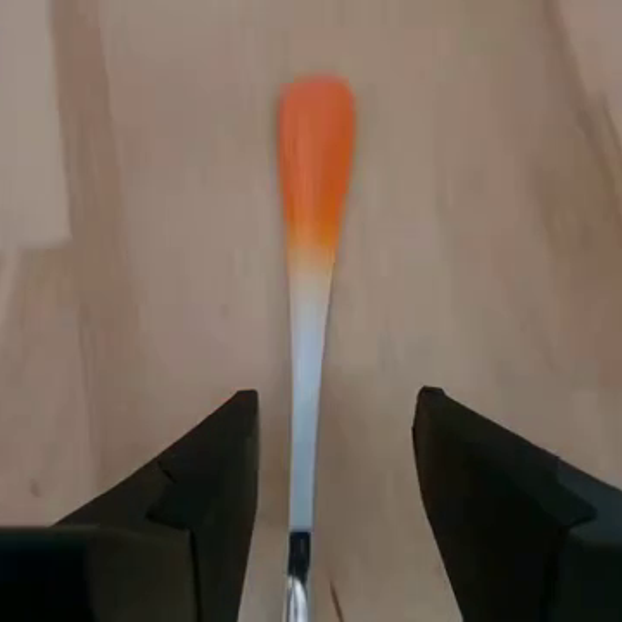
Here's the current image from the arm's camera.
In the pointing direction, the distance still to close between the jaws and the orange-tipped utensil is 5.9 centimetres.
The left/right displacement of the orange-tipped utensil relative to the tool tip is 0.3 centimetres to the left.
